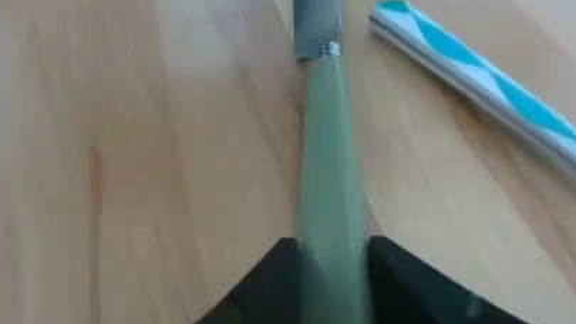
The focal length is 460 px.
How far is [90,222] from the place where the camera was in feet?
0.298

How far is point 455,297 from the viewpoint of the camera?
73 millimetres

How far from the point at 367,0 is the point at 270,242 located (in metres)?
0.082

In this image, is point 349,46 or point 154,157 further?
point 349,46

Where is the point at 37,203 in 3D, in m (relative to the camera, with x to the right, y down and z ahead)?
(-0.051, 0.009, 0.093)

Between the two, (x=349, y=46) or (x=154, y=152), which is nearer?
(x=154, y=152)

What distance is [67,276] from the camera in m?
0.084

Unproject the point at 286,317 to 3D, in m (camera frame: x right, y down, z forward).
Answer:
(0.000, 0.024, 0.071)

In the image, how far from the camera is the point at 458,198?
0.324 feet

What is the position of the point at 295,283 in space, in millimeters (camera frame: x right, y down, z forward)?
(1, 22, 82)

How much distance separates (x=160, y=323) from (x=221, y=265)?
0.015 metres

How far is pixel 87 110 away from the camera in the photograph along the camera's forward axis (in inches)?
4.28

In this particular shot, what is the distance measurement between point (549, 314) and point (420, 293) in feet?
0.101

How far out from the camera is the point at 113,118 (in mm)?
107

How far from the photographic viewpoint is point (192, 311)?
0.081m

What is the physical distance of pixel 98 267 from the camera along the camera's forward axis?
0.085m

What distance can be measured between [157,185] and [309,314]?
0.137 ft

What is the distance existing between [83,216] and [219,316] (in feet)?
0.133

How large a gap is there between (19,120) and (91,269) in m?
0.053

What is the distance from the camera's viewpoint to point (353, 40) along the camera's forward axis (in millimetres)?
127
